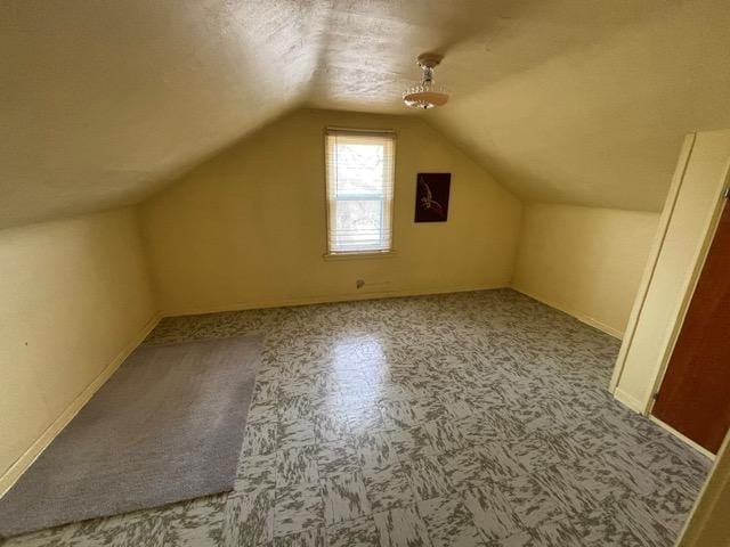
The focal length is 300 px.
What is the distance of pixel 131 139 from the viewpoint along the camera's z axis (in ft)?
4.53

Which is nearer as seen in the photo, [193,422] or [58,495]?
[58,495]

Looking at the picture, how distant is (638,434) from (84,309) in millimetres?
3679

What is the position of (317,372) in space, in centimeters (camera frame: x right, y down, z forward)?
(-37, 78, 234)

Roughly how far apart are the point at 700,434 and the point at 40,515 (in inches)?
132

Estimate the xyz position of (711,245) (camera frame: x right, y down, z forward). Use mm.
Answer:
(1872, -151, 1603)

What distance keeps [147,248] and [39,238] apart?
1.34 m

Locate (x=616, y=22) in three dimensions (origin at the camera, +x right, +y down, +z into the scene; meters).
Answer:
(1.01, -1.01, 1.20)

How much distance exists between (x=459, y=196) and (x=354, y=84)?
201 centimetres

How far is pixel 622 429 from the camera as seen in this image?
1812 mm

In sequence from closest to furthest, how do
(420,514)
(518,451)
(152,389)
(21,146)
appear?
1. (21,146)
2. (420,514)
3. (518,451)
4. (152,389)

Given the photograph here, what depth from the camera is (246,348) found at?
2658mm

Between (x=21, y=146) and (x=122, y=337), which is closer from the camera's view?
(x=21, y=146)

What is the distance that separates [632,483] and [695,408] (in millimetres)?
658

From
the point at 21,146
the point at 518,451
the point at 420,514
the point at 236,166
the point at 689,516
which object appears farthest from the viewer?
the point at 236,166

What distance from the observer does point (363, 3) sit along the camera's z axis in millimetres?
1226

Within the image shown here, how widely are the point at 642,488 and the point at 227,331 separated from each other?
3165 millimetres

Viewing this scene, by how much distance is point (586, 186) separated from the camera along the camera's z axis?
2689 mm

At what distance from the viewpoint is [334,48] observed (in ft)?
5.41

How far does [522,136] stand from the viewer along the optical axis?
2504 millimetres

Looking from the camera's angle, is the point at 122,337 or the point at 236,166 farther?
the point at 236,166

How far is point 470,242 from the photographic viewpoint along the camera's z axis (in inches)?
157

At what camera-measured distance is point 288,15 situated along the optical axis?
1161 millimetres
